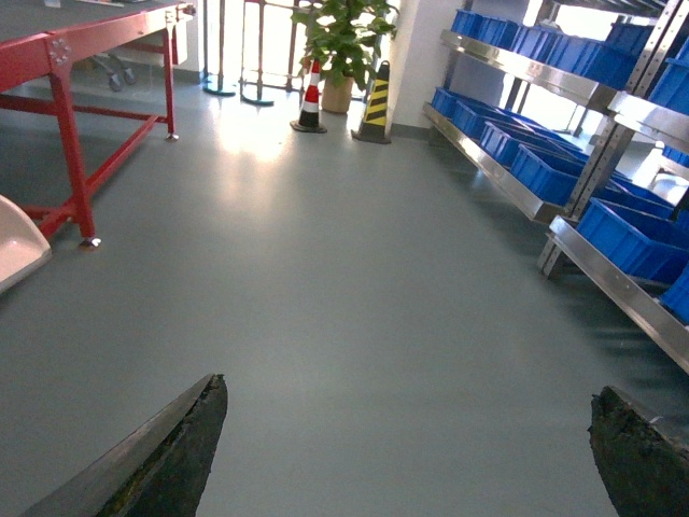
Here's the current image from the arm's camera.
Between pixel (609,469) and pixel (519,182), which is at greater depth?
pixel (519,182)

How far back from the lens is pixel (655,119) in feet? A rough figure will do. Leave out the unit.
5

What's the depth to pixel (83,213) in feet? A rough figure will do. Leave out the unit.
6

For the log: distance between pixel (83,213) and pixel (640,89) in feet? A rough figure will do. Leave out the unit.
8

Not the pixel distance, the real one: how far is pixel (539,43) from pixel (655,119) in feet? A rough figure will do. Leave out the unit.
3

